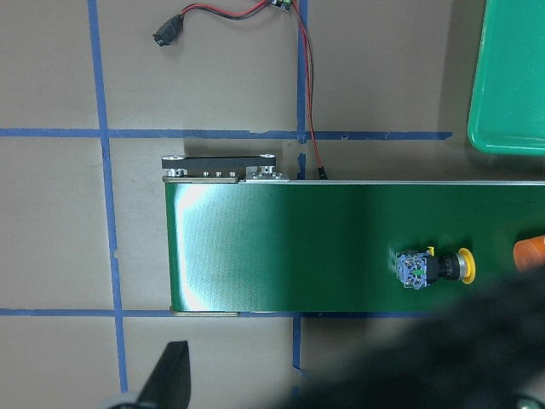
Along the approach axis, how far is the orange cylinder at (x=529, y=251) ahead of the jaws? Around 27.2 cm forward.
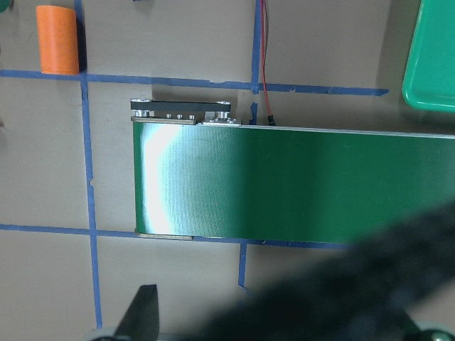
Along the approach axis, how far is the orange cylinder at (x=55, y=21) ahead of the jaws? Around 27.3 cm forward.
